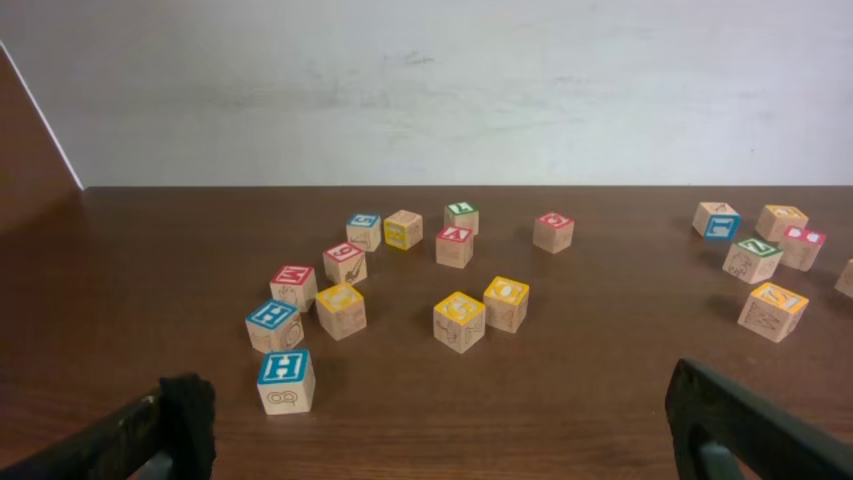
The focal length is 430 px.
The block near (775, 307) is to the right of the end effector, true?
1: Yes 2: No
1
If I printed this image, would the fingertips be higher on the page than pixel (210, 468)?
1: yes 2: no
1
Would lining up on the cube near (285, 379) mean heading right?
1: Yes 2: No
2
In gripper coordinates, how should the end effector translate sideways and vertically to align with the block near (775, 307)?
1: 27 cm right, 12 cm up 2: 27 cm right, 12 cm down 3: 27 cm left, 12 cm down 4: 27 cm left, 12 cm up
2
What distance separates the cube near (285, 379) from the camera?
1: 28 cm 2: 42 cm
1
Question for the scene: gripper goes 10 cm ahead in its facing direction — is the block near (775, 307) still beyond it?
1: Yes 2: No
1
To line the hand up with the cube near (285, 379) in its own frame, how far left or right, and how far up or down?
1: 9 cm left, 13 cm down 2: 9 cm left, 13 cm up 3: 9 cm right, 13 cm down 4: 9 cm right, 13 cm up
1
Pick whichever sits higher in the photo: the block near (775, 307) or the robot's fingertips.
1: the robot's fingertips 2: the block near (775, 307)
2
